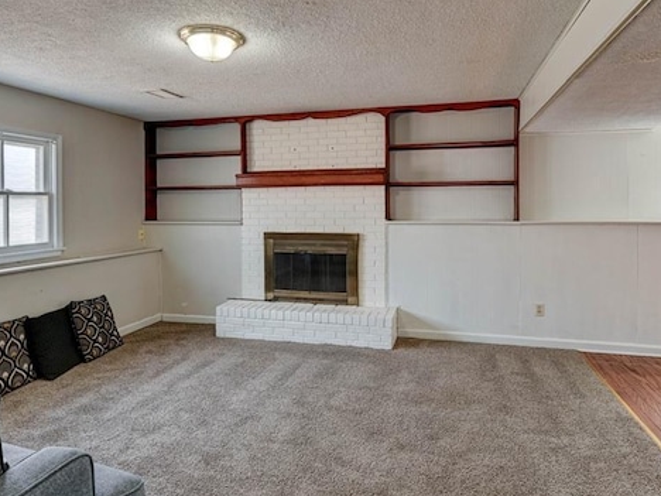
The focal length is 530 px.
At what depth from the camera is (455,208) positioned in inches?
215

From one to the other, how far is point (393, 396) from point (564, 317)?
220cm

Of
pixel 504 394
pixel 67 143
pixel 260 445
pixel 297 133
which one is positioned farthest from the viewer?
pixel 297 133

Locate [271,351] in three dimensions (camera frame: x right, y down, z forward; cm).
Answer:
(-54, 94, 480)

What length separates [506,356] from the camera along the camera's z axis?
4.72m

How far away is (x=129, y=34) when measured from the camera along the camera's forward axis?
2980 millimetres

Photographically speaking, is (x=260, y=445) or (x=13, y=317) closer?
(x=260, y=445)

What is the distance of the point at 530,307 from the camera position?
5.11 meters

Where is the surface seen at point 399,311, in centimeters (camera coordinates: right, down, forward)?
(68, 64, 541)

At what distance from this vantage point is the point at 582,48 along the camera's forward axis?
2.80 meters

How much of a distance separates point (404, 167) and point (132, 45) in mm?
3075

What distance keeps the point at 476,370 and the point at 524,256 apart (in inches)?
53.6

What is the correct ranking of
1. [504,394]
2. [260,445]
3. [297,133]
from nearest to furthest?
[260,445]
[504,394]
[297,133]

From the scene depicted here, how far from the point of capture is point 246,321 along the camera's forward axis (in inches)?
209

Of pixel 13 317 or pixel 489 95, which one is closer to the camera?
pixel 13 317

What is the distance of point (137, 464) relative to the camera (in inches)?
104

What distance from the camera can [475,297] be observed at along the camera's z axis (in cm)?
523

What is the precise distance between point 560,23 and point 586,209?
105 inches

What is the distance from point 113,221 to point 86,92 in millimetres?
1508

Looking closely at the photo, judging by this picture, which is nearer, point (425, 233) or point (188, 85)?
point (188, 85)

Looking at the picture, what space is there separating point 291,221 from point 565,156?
273cm

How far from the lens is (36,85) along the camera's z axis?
411 centimetres

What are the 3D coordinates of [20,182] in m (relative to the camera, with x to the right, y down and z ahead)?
(-2.64, -0.55, 4.35)
